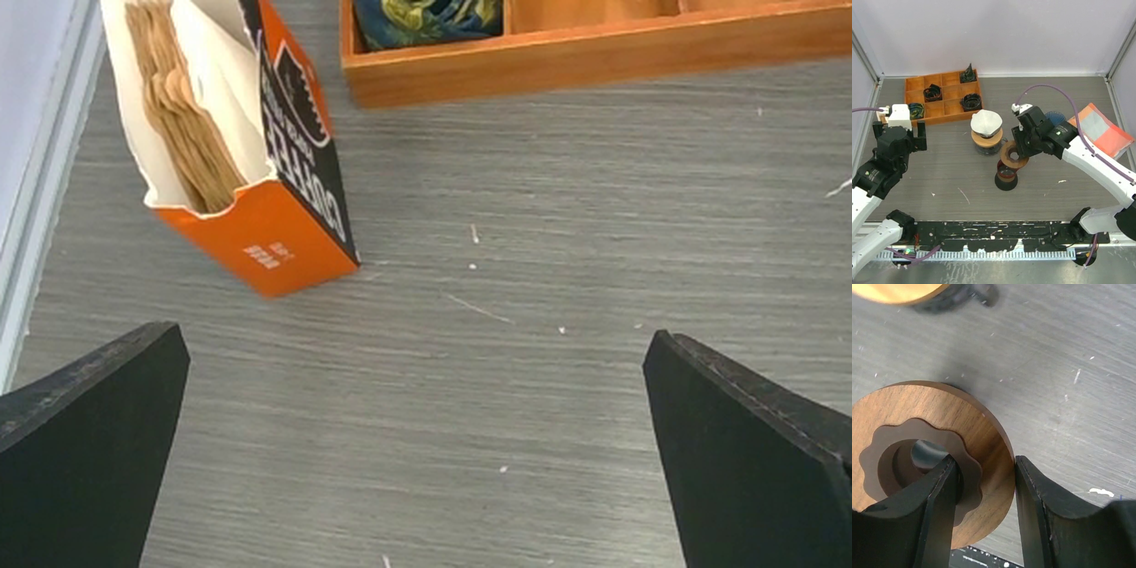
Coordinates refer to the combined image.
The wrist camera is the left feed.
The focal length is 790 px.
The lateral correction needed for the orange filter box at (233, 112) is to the left.
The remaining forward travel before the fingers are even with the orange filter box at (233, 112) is 17.1 centimetres.
